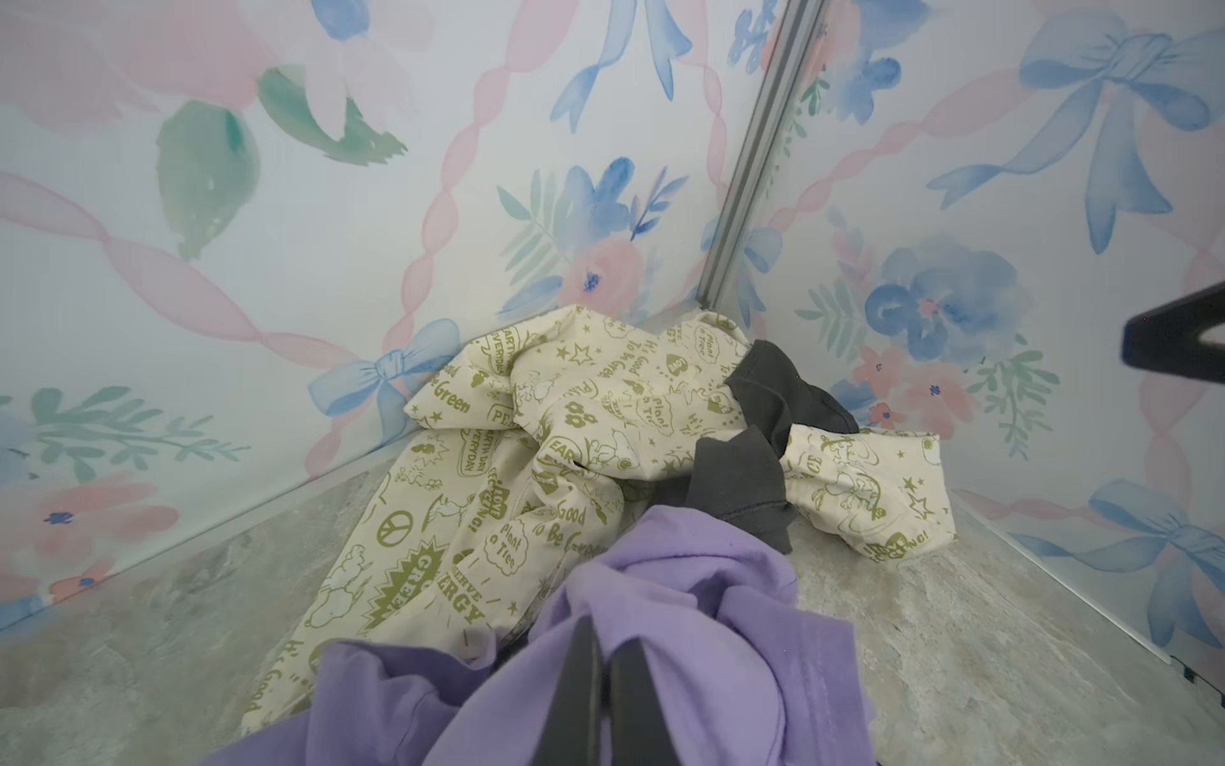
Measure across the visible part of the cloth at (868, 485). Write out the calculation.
True size ≈ 10.7 cm
Opposite edges: (864, 554), (872, 432)
Apparent size = √((872 − 864)² + (554 − 432)²) = 122 px
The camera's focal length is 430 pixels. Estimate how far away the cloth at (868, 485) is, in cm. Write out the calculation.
Depth = focal length × true size ÷ apparent size = 430 × 10.7 ÷ 122 = 37.7 cm
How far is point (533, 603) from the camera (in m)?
0.296
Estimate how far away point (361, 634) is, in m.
0.321
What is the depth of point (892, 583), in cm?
42.1
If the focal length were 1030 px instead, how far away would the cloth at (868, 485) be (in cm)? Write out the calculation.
Depth = focal length × true size ÷ apparent size = 1030 × 10.7 ÷ 122 = 90.3 cm
